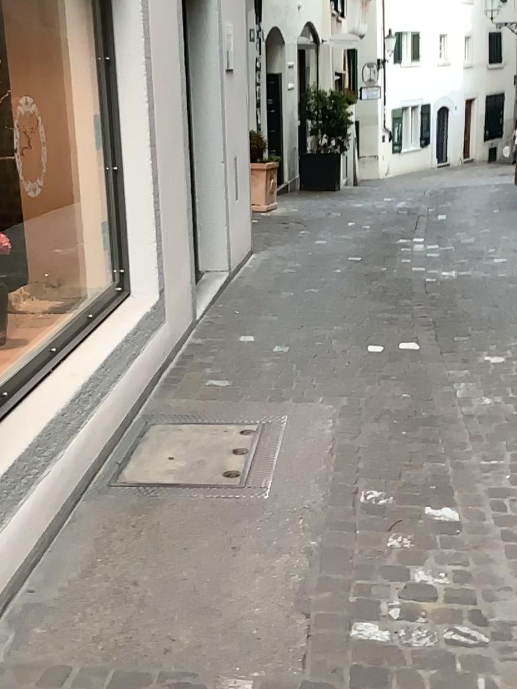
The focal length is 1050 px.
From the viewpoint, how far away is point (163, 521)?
3423mm

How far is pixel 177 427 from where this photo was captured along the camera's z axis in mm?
4277

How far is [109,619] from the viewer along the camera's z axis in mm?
2803

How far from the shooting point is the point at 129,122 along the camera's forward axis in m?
4.83

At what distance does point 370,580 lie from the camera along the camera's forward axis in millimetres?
3028

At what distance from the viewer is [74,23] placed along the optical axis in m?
4.50

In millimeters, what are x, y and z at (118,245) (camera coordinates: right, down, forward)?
(-655, -464, 4904)

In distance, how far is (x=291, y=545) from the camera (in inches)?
128

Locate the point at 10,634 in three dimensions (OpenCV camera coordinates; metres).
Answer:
(-0.65, 0.76, 2.71)

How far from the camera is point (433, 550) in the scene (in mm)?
3200

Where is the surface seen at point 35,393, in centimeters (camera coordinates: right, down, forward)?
(-75, 16, 347)

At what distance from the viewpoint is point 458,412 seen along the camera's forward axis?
442cm
